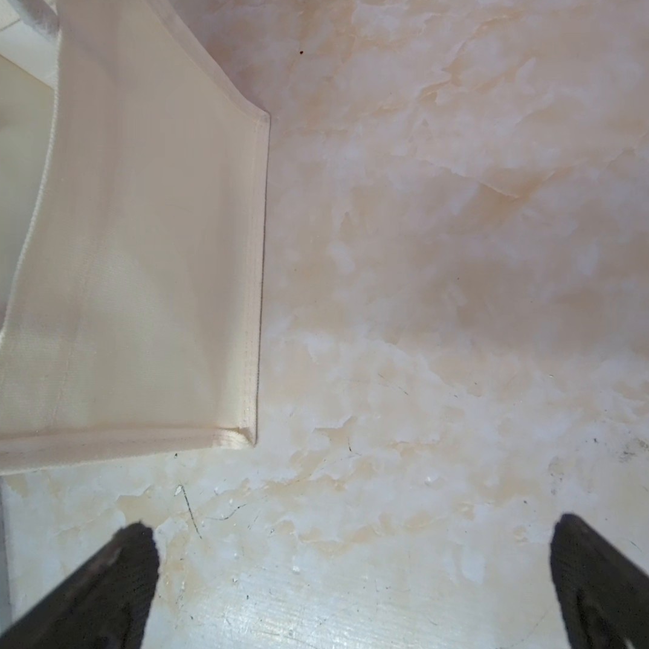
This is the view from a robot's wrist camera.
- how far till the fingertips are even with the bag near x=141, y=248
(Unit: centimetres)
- 13.0 cm
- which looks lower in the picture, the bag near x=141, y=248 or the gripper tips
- the gripper tips
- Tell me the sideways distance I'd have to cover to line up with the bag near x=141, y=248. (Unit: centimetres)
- left: 10.7 cm
